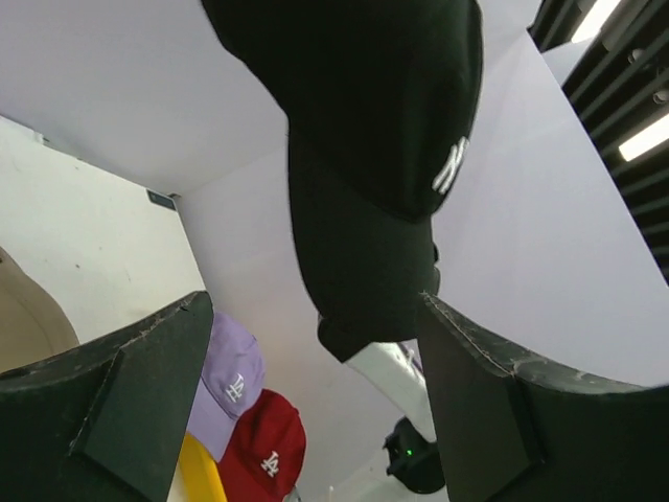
- From this vantage point, how far off is pixel (455,88)?
A) 10.2 cm
B) 20.0 cm
- B
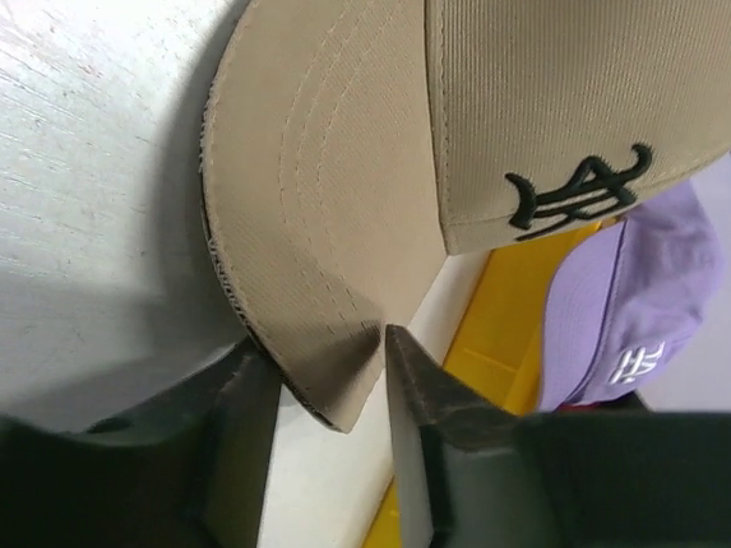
- From this vantage point, how far off is pixel (156,467)?
A) 5.6 cm
B) 2.7 cm
C) 1.3 cm
- A
